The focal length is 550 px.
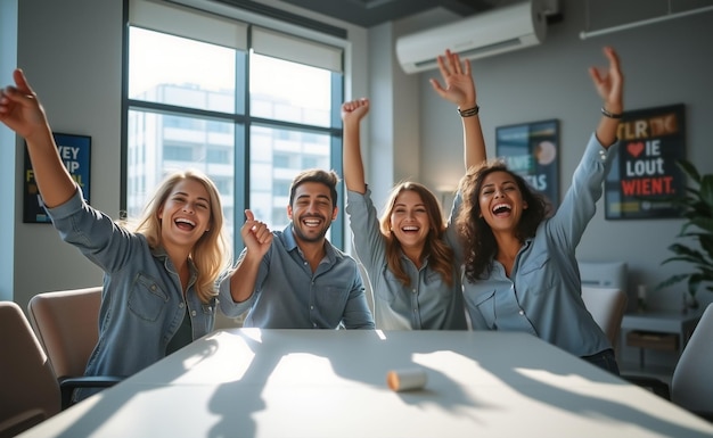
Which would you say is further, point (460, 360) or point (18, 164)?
point (18, 164)

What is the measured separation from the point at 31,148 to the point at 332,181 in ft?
3.63

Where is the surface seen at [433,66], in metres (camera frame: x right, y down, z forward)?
(0.75, -1.49, 5.42)

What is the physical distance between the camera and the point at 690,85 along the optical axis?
431cm

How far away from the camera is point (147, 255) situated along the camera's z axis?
1.83 m

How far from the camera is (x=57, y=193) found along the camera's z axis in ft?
4.97

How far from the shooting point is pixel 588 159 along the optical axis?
6.04 ft

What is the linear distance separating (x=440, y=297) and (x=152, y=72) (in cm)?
360

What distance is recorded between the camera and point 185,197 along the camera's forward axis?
75.3 inches

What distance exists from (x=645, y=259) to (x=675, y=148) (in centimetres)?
91

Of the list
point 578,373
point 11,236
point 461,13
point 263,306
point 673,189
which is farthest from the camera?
point 461,13

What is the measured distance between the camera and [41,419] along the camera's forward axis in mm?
1477

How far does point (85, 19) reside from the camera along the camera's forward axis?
3.97 meters

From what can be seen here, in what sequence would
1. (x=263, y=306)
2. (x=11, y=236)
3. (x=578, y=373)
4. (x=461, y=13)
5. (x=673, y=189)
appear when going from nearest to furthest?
(x=578, y=373), (x=263, y=306), (x=11, y=236), (x=673, y=189), (x=461, y=13)

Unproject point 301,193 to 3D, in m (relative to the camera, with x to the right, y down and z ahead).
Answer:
(-0.22, -0.10, 2.19)

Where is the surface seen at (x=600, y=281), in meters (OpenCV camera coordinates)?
(1.93, 0.49, 4.38)

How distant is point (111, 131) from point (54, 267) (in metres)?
1.07

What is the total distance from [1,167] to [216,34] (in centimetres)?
207

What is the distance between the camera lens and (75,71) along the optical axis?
12.8ft

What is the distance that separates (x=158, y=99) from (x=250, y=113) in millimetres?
854

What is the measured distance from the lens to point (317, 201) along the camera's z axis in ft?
7.13

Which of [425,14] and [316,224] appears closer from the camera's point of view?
[316,224]

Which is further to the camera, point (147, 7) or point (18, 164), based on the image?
point (147, 7)
